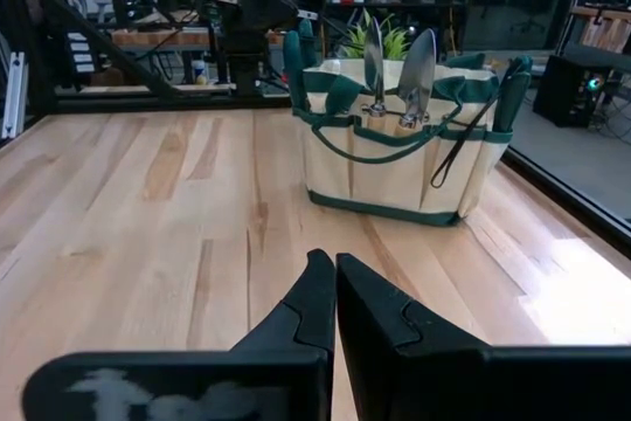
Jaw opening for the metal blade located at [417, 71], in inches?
I'd put it at 1.0 in.
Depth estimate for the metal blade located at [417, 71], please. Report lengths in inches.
The metal blade located at [417, 71] sits about 12.6 in away.
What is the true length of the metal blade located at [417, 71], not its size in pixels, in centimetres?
Maybe 7.9 cm.
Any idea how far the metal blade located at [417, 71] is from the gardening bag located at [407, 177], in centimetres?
Around 10.1 cm.
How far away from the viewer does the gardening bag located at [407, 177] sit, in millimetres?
I'd estimate 375 mm.
